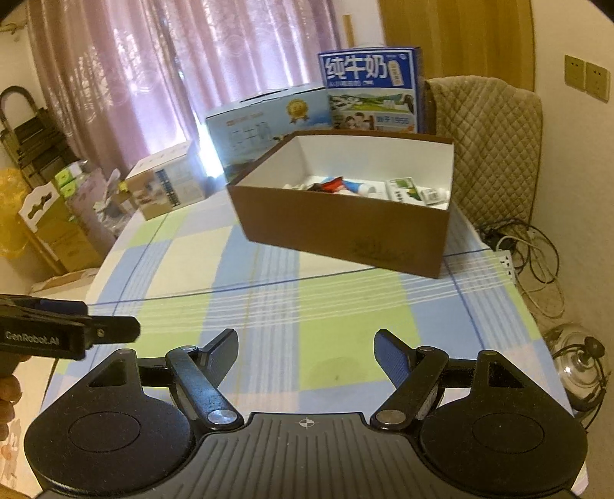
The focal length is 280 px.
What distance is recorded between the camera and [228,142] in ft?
1.94

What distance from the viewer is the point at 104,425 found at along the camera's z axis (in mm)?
44

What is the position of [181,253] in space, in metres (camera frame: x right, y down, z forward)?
(-0.254, -0.024, 0.543)

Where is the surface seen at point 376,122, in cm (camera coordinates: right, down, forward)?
(16.1, -33.1, 59.5)

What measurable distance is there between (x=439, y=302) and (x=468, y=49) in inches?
27.64

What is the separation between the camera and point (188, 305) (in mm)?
438

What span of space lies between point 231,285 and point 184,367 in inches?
15.06

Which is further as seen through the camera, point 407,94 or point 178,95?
point 178,95

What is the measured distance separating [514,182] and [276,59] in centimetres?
124.3

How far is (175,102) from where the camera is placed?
4.207 feet

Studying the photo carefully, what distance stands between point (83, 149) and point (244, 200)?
1835 millimetres

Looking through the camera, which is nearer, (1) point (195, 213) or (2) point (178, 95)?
(1) point (195, 213)

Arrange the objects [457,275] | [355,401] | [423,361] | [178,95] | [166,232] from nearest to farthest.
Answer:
[423,361]
[355,401]
[457,275]
[166,232]
[178,95]

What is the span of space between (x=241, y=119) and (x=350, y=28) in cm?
62.5

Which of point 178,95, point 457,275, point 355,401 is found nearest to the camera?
point 355,401

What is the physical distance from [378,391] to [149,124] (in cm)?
176.0

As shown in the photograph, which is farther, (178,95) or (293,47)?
(178,95)

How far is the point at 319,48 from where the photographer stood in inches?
44.56

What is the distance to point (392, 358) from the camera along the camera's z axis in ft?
0.34

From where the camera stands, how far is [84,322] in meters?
0.14

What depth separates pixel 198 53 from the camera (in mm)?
1119

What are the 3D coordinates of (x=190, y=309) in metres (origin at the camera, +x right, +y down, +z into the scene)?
(-0.185, 0.071, 0.430)

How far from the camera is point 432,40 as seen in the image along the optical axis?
1.681ft
